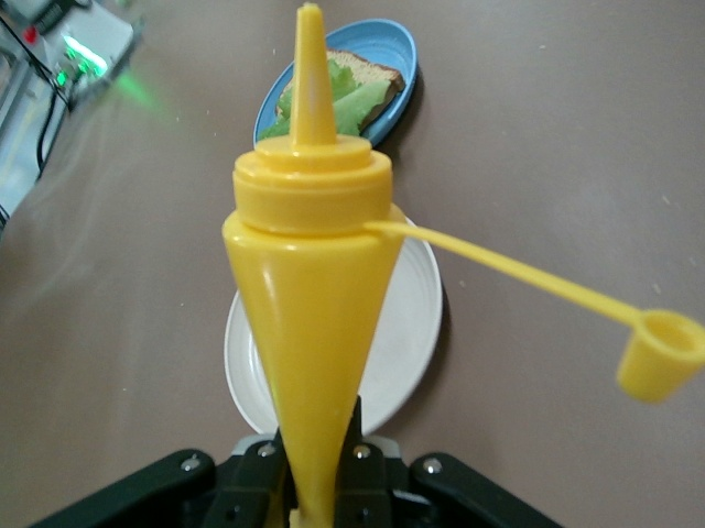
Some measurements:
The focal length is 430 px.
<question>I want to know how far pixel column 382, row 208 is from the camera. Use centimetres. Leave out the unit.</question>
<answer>10.1</answer>
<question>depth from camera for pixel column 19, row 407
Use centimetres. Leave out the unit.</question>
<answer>55.2</answer>
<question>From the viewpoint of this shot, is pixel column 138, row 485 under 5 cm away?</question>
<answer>no</answer>
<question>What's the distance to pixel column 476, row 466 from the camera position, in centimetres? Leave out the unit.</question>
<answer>25.2</answer>
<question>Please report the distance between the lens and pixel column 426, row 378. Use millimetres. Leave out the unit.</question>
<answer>290</answer>
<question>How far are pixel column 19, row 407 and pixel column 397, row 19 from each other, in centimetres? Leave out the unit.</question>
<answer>67.5</answer>
